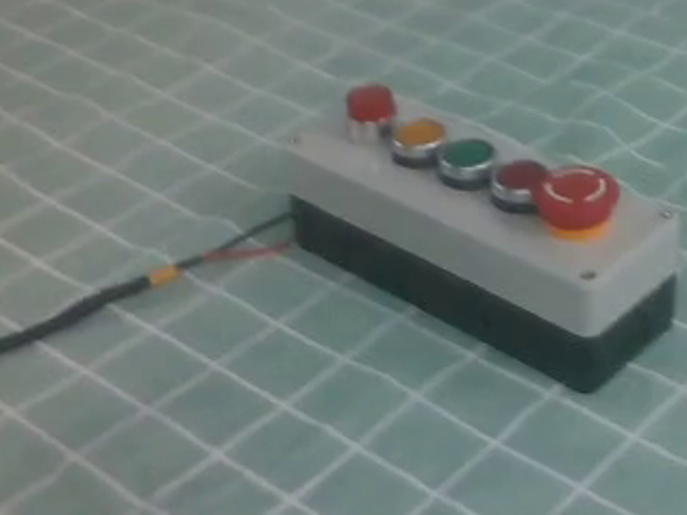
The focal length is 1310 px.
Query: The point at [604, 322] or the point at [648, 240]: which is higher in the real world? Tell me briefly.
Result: Of the point at [604, 322] and the point at [648, 240], the point at [648, 240] is higher.
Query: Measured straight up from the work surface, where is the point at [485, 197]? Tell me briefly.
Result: Relative to the work surface, the height of the point at [485, 197] is 0.066 m.
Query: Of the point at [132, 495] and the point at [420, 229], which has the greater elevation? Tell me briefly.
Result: Of the point at [132, 495] and the point at [420, 229], the point at [420, 229] is higher.
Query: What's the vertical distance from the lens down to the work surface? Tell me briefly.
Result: The camera is 0.404 m above the work surface.
